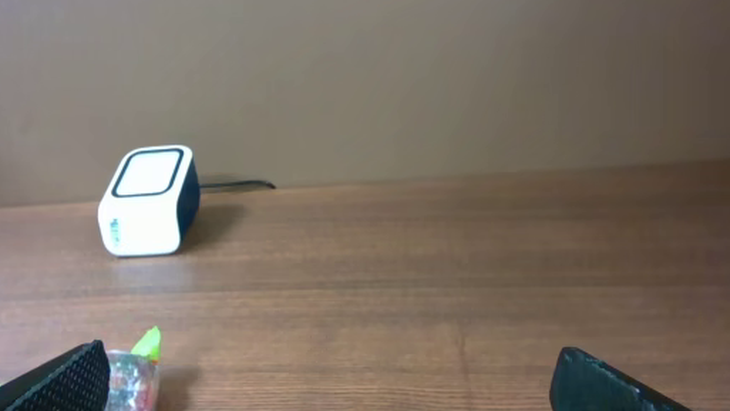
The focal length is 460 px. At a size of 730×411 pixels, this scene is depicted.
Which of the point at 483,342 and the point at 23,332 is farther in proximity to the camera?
the point at 23,332

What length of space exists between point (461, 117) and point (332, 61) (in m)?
0.178

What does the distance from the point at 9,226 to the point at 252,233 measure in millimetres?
351

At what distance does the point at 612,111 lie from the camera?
59.2 cm

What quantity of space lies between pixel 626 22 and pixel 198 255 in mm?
550

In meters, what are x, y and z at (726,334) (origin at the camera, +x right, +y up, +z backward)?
(0.260, -0.094, -0.353)

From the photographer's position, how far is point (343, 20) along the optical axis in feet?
1.776

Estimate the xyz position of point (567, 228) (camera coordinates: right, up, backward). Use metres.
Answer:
(0.210, -0.024, -0.499)

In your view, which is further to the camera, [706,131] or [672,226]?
[706,131]

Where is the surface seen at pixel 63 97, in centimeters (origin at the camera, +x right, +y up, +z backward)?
(-39.9, 14.3, -57.6)

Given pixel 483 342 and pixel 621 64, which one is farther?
pixel 621 64

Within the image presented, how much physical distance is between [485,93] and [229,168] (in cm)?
35.0

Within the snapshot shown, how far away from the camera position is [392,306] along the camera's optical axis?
1.311ft

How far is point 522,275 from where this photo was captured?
429mm

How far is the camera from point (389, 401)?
312mm

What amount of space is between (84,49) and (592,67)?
625 mm

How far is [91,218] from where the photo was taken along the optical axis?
0.590 m

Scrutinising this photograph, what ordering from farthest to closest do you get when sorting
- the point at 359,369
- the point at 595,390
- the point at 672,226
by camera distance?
the point at 672,226 → the point at 359,369 → the point at 595,390

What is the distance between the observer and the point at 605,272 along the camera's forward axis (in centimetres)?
42.8

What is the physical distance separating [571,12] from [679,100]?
7.08 inches

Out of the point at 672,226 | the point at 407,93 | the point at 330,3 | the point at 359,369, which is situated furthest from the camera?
the point at 407,93

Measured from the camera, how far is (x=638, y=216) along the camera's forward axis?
51.1 centimetres

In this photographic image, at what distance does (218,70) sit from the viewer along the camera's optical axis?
0.565 meters
